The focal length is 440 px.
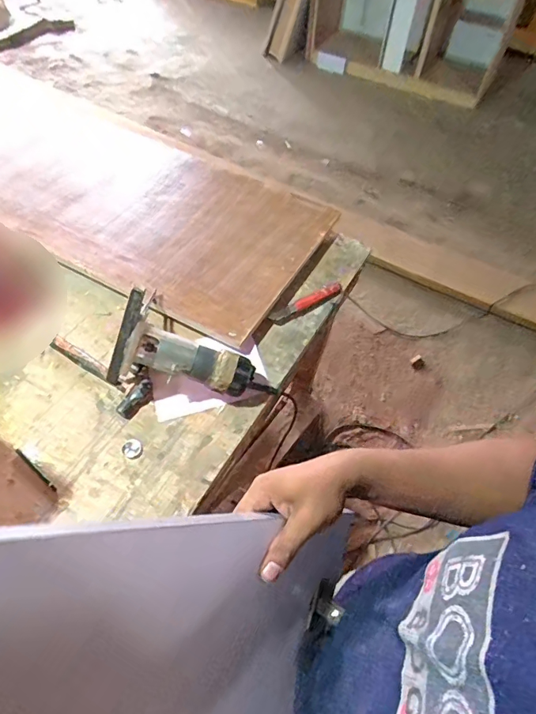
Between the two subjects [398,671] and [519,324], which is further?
[519,324]

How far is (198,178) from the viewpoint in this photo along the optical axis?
1.160 meters

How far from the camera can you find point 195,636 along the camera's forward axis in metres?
0.388

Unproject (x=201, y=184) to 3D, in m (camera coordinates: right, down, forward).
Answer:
(-0.173, -0.448, 1.142)

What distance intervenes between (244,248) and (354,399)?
3.095 feet

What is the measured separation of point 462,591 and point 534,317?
84.71 inches

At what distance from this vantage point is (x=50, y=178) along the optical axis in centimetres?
118.6

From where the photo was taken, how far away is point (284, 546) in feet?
1.365

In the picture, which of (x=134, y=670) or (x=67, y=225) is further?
(x=67, y=225)

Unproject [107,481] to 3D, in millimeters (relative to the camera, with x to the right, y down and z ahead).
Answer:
(-268, 207, 733)

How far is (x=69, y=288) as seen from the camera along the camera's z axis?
99.0 centimetres

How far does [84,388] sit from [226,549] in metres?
0.546

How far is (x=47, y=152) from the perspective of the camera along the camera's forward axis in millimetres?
1298

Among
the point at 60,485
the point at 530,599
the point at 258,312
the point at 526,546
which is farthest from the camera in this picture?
the point at 258,312

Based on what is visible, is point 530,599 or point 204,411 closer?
point 530,599

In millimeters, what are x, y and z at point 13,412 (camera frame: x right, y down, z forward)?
(-461, 101, 798)

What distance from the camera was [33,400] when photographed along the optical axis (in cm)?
81.2

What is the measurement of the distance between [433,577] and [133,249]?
0.901 m

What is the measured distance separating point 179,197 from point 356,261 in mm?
478

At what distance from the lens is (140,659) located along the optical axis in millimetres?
351

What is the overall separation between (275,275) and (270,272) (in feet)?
0.044

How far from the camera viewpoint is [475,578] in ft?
0.946

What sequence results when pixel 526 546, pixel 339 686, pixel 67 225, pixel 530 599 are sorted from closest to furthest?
pixel 530 599
pixel 526 546
pixel 339 686
pixel 67 225
